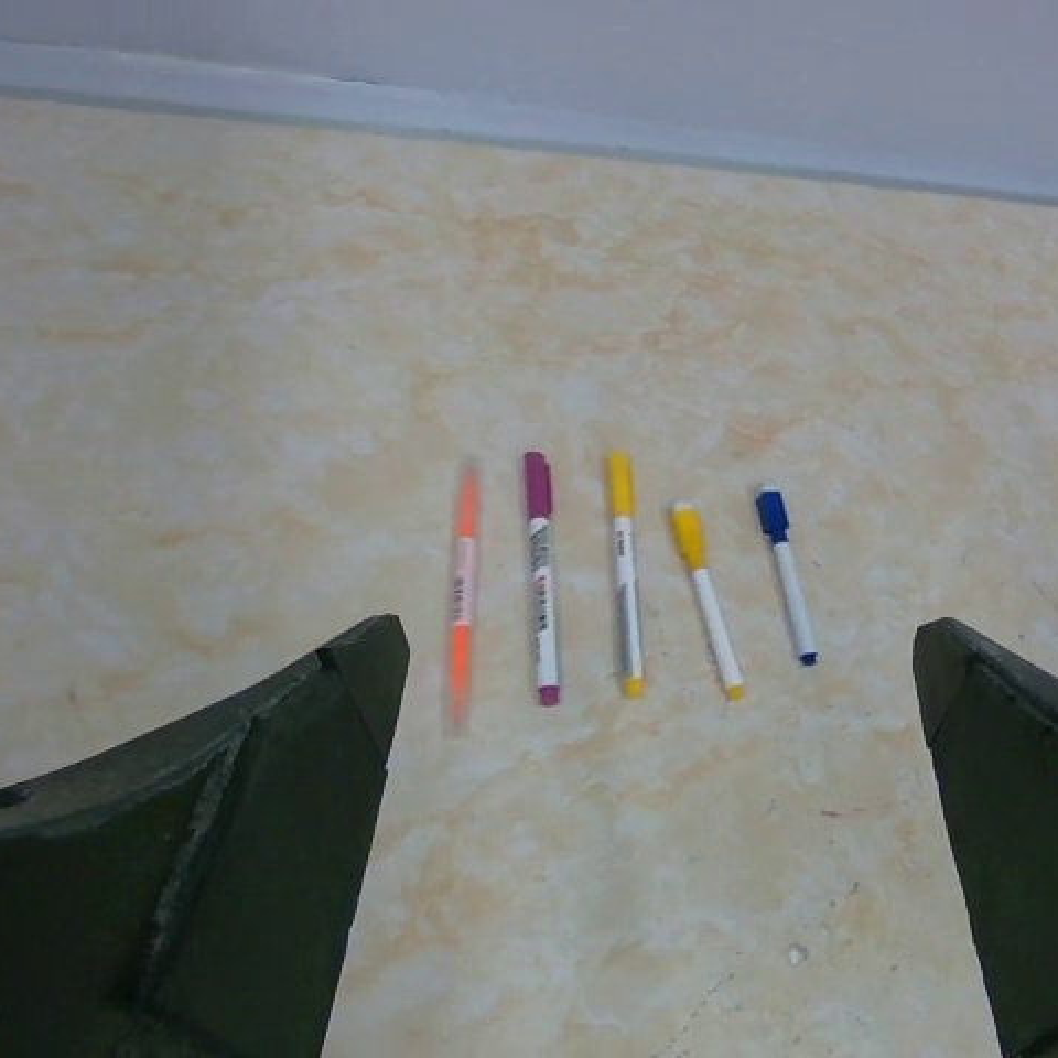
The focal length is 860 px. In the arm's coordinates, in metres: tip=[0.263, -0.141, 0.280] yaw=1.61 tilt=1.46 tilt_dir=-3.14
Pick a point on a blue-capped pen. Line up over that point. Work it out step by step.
Blue-capped pen: at (768, 505)
Going straight down, the gripper lands at: (510, 909)
Error right in the picture ~ 0.125 m
Error up in the picture ~ 0.219 m
Picture right, in the arm's axes = (cos(yaw), sin(yaw)) = (cos(1.61), sin(1.61)) = (-0.039, 0.999)
Picture up, in the arm's axes = (-sin(yaw), cos(yaw)) = (-0.999, -0.039)
Move = error right * picture right + error up * picture up = 0.125 * (-0.039, 0.999) + 0.219 * (-0.999, -0.039) = (-0.224, 0.116) m
Target = tip + move = (0.263, -0.141) + (-0.224, 0.116) = (0.039, -0.025) m
Length of the move = sqrt((-0.224)**2 + 0.116**2) = 0.252 m
Lined up before moving (within 0.02 m)? 0.252 >= 0.02, so no
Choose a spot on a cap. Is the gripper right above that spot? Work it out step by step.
Cap: at (538, 468)
Going straight down, the gripper lands at: (510, 909)
Error right in the picture ~ -0.007 m (measured parallel to the ground, though from here the point appears right of the landing spot)
Error up in the picture ~ 0.219 m
Picture right, in the arm's axes = (cos(yaw), sin(yaw)) = (cos(1.61), sin(1.61)) = (-0.039, 0.999)
Picture up, in the arm's axes = (-sin(yaw), cos(yaw)) = (-0.999, -0.039)
Move = error right * picture right + error up * picture up = -0.007 * (-0.039, 0.999) + 0.219 * (-0.999, -0.039) = (-0.219, -0.016) m
Target = tip + move = (0.263, -0.141) + (-0.219, -0.016) = (0.044, -0.157) m
Length of the move = sqrt((-0.219)**2 + (-0.016)**2) = 0.220 m
Lined up (within 0.02 m)? 0.220 >= 0.02, so no
